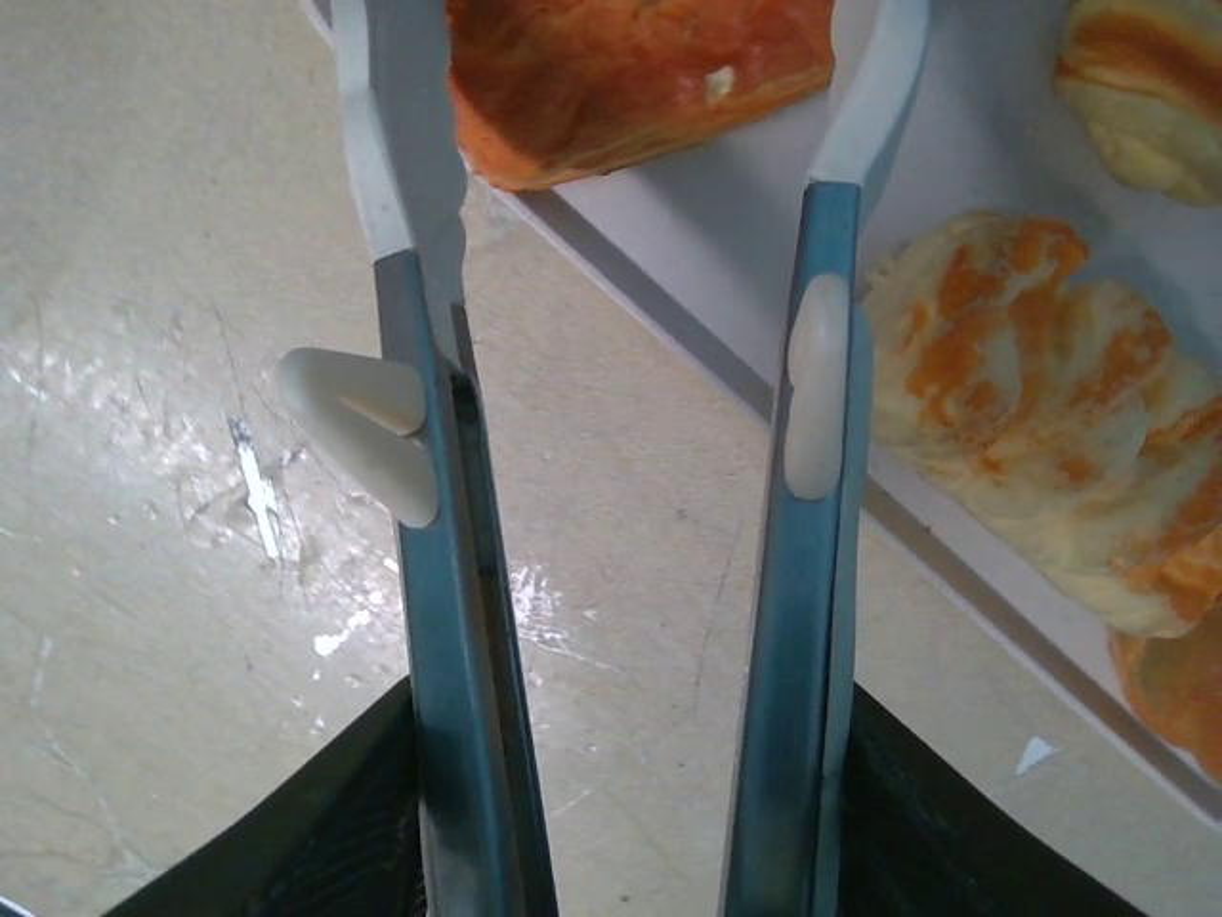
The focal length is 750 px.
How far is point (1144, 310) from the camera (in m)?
0.157
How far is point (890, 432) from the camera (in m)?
0.169
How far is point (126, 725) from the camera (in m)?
0.210
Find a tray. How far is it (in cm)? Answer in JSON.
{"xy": [690, 234], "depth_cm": 18.7}
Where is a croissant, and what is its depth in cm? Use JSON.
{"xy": [1037, 392], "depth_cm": 15.6}
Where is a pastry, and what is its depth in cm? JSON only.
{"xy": [1138, 65], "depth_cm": 16.0}
